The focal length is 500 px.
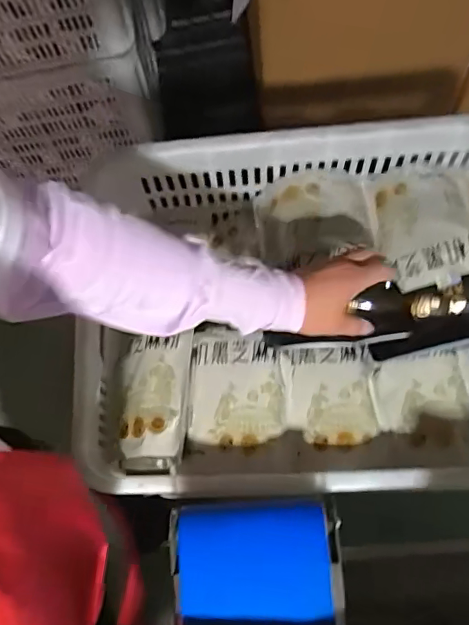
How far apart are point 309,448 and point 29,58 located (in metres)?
0.951

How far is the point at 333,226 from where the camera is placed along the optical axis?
2.125 ft

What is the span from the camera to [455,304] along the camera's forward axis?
0.598m

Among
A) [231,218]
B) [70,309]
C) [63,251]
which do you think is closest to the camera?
[63,251]

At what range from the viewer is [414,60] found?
3.656ft

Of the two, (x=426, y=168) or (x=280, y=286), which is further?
(x=426, y=168)

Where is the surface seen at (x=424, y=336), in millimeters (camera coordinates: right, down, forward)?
(216, 32, 579)

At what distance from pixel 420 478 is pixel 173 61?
137.8 centimetres

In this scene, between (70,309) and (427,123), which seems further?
(427,123)

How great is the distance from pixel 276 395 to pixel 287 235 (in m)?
0.217

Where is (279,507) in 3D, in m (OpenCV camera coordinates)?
(0.043, 0.184, 0.443)

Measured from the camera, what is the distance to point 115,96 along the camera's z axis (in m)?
1.173

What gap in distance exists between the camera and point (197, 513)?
0.445 meters

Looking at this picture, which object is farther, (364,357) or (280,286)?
(364,357)

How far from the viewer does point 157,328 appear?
0.462m

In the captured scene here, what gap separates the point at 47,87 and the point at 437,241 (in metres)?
0.892

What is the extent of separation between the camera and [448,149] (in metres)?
0.672

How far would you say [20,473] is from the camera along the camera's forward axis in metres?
0.241

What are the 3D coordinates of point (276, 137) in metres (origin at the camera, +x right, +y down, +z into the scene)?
(0.050, -0.198, 0.658)

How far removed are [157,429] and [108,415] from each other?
0.085 metres

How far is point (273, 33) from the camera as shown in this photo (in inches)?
43.65

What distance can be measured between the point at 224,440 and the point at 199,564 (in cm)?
15.6

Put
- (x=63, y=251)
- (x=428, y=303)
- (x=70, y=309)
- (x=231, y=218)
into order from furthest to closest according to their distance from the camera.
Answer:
1. (x=231, y=218)
2. (x=428, y=303)
3. (x=70, y=309)
4. (x=63, y=251)
